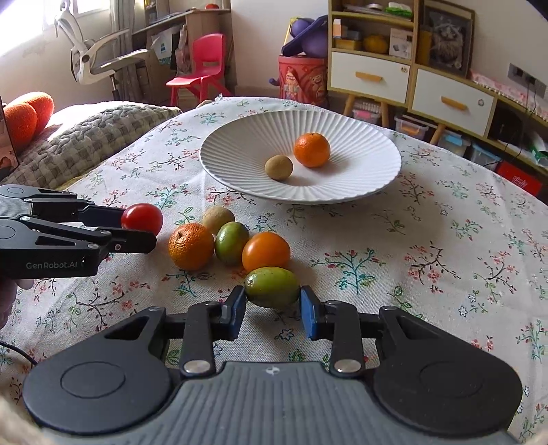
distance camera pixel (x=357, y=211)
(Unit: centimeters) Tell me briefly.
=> Along the camera's viewing axis, pixel (x=357, y=211) is 23 centimeters out.
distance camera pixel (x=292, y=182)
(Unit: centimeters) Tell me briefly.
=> Along the camera's viewing axis, pixel (x=292, y=182) is 26 centimeters out.
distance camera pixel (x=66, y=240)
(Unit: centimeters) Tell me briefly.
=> Along the camera's viewing axis, pixel (x=66, y=240) is 11 centimeters out.
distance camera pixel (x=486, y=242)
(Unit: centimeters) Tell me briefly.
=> Along the camera's viewing axis, pixel (x=486, y=242) is 20 centimeters out.
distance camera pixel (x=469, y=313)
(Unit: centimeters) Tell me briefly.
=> Along the camera's viewing axis, pixel (x=469, y=313) is 15 centimeters out.
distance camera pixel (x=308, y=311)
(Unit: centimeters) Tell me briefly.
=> Along the camera's viewing axis, pixel (x=308, y=311) is 10 centimeters out.
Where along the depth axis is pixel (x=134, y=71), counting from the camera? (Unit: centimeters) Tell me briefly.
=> The camera sees pixel (x=134, y=71) at a depth of 151 centimeters.
